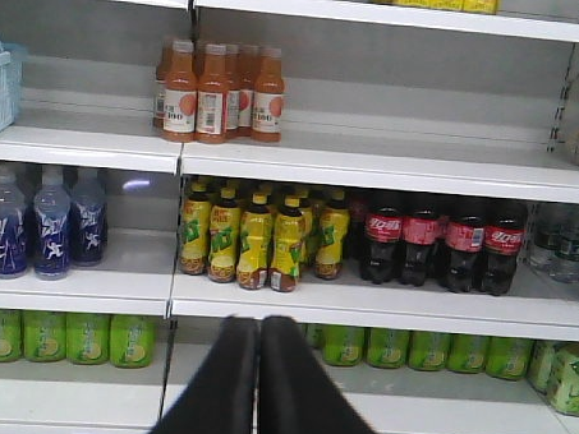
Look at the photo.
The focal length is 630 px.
Question: How far are the white top shelf seen at column 517, row 26 and the spot at column 137, row 24 from each other (meters)? A rough figure will do. Tell me briefly.
Answer: I get 0.8 metres.

Question: How far are the spot at column 9, row 301 and the spot at column 334, row 252 from each other (meters)? A rough figure will do. Tell me briefly.
Answer: I get 0.7 metres.

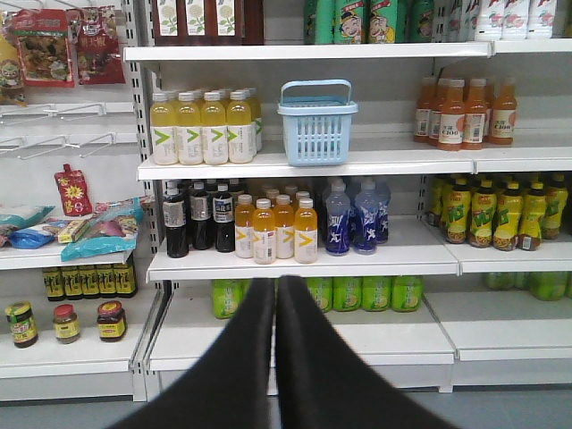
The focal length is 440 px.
Question: How far are the spot at column 439, row 180 and the light blue slotted plastic basket seen at column 317, row 134 from each other (meters)? A rough figure will do. Tell me briefly.
Answer: I get 0.6 metres.

Question: How far are the spot at column 158, row 286 and the spot at column 542, row 24 from each other (meters)? A rough figure will do. Tell me briefly.
Answer: I get 1.4 metres.

